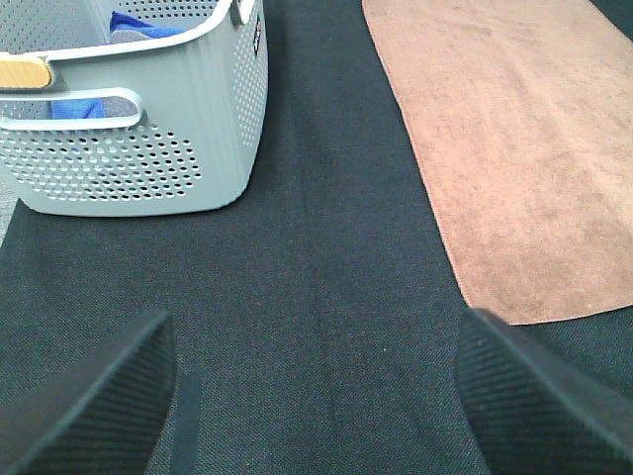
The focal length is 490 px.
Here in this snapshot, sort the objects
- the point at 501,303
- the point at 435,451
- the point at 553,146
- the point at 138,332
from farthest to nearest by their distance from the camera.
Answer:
1. the point at 553,146
2. the point at 501,303
3. the point at 435,451
4. the point at 138,332

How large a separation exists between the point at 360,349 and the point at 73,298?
9.70 inches

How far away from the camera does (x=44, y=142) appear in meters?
0.399

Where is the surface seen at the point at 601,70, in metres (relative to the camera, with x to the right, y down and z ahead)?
(0.348, -0.176, 0.598)

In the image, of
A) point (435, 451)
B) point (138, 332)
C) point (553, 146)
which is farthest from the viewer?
point (553, 146)

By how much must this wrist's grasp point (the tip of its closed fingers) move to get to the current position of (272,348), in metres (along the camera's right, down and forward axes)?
(-0.033, 0.072, 0.260)

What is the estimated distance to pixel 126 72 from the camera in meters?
0.350

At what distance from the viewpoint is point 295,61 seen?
0.639 metres

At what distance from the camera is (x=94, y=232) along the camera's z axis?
1.529 feet

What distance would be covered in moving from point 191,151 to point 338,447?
258 millimetres

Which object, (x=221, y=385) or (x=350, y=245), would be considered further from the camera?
(x=350, y=245)

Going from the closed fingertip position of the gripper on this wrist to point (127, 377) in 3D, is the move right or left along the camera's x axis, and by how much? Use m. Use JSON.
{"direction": "left", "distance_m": 0.035}

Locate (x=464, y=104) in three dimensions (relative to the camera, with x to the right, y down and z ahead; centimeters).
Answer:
(17.3, -12.9, 56.8)

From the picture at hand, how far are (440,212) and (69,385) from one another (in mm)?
416

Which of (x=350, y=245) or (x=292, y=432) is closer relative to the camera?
(x=292, y=432)

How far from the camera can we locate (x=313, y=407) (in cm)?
35.1

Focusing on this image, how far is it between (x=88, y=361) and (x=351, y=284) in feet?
1.100

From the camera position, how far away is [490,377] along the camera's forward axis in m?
0.102

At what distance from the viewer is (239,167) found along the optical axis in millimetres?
462

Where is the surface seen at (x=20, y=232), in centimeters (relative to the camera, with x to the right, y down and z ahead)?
(-28.0, 1.5, 46.9)

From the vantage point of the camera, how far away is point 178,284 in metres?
0.424

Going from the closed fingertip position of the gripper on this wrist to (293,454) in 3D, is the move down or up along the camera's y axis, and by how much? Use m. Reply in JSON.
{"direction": "down", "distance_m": 0.129}

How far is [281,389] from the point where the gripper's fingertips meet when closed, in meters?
0.259

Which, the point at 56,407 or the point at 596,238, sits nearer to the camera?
the point at 56,407

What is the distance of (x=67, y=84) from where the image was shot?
1.164 ft

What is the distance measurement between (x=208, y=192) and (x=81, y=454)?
391mm

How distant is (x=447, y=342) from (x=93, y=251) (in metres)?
0.321
